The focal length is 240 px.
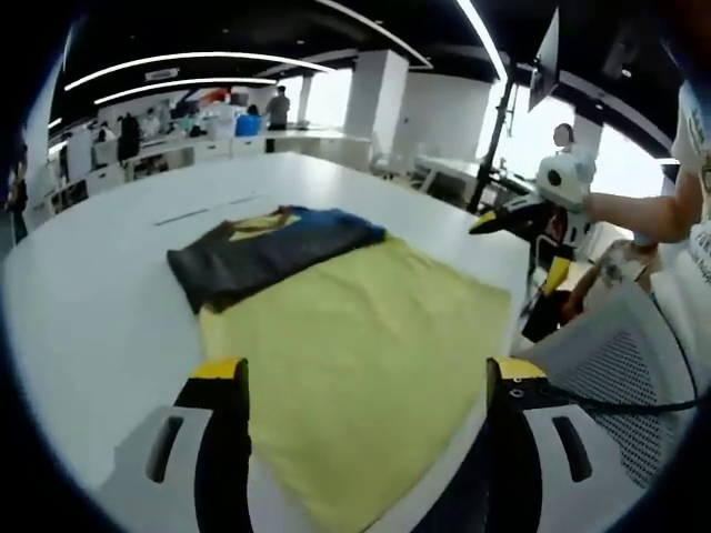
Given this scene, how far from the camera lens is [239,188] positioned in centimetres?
54.0

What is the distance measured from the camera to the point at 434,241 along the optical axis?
1.445 feet

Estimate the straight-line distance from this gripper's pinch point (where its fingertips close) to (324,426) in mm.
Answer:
75

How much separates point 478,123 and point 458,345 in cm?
486.0

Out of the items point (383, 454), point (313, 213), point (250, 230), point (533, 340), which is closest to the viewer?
point (383, 454)

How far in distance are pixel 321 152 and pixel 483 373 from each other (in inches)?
123.49

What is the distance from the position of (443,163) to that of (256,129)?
80.65 inches

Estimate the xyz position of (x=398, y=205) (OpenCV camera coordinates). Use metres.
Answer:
(0.084, -0.142, 0.588)

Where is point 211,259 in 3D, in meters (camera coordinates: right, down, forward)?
(-0.209, -0.003, 0.271)

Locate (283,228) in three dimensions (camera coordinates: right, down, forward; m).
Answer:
(-0.138, -0.057, 0.379)

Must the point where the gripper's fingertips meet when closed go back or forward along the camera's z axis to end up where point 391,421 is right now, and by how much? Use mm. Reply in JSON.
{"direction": "forward", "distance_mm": 25}

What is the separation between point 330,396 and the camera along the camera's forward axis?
161 mm

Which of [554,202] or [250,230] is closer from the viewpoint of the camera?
[554,202]

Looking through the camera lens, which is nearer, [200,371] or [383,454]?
[200,371]

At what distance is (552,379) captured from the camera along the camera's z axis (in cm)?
14.4

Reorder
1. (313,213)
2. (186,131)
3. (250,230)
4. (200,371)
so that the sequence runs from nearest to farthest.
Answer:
(200,371) → (250,230) → (313,213) → (186,131)

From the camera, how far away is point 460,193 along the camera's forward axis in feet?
8.472

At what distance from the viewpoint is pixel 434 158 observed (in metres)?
2.445

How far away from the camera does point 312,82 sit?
4.758 meters

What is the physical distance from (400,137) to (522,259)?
16.643ft

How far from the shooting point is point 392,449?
129 millimetres

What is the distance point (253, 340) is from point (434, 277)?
0.816 ft

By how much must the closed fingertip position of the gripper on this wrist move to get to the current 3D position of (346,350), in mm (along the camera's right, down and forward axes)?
(-15, 30, 79)

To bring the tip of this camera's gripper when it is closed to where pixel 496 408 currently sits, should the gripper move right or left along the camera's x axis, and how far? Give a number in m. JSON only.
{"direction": "right", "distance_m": 0.058}

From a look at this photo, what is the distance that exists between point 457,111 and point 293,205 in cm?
483.6

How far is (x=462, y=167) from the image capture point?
2.297 metres

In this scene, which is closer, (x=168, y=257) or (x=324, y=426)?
(x=324, y=426)
